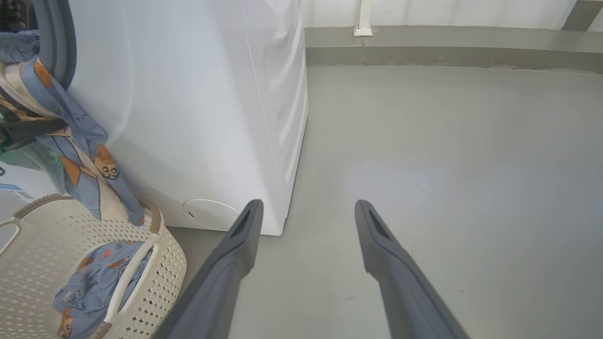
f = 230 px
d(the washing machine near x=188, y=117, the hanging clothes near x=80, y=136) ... 14.5 cm.
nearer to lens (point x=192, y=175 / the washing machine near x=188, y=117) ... The washing machine near x=188, y=117.
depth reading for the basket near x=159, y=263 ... 31.1 cm.
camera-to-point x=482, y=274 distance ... 35.7 cm.
